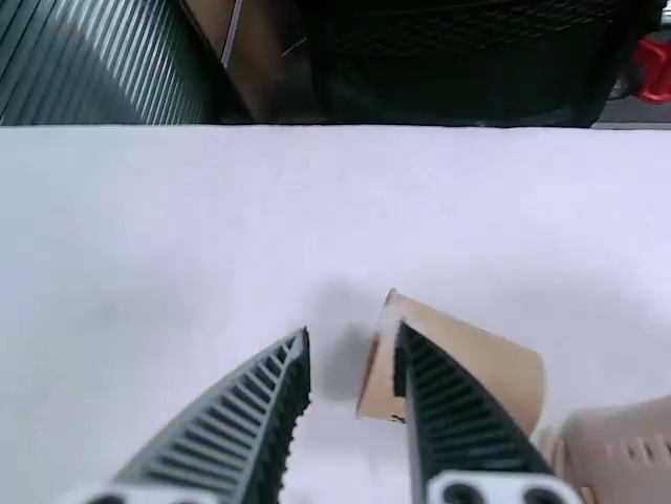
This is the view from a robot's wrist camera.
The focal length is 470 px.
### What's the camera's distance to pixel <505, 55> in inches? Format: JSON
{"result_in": 24.3}

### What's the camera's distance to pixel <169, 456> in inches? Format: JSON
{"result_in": 3.3}

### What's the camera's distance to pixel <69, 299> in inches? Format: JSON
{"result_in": 13.5}

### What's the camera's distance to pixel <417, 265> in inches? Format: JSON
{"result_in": 13.0}

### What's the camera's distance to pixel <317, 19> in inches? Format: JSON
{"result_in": 23.4}

